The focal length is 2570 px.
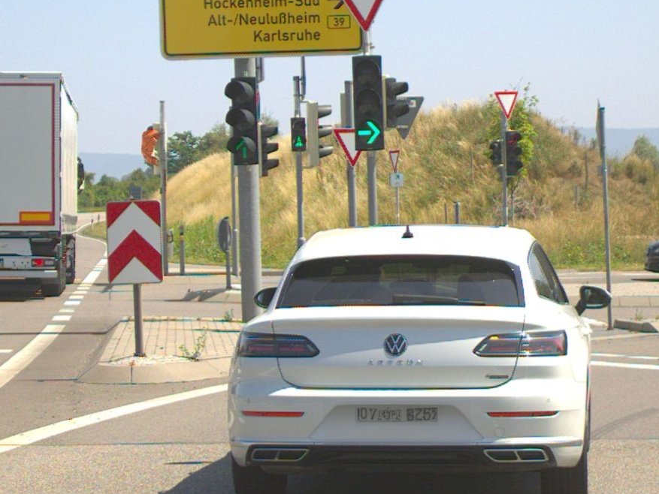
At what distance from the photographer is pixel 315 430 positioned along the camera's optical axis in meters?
11.9

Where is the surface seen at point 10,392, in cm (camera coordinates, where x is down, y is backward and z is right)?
(123, -2183, -271)

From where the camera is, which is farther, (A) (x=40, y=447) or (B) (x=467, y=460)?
(A) (x=40, y=447)

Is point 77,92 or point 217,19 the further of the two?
point 77,92

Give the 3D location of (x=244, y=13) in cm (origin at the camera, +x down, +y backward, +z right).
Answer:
(-299, -3330, -110)

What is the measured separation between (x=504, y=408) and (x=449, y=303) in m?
0.56

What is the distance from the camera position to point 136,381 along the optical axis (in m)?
23.0

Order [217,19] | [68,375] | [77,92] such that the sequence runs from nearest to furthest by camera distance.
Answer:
[68,375] → [217,19] → [77,92]

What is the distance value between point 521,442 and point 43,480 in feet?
11.7

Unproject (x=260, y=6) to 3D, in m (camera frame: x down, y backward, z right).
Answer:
(-3.09, -33.31, -0.90)

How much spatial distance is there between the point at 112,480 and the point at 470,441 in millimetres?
3244

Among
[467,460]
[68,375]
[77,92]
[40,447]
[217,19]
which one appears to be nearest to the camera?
[467,460]

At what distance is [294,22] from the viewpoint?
109ft

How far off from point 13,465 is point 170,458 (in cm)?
107

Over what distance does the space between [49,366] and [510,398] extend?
552 inches

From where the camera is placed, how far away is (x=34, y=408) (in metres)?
20.0

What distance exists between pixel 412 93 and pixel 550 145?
46.8 m

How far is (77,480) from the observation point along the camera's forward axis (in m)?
14.5

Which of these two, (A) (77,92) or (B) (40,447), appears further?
(A) (77,92)

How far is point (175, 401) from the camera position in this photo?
2079 cm

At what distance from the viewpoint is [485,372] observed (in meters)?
12.0

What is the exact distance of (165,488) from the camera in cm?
1413

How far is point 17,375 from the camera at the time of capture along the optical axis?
24135mm
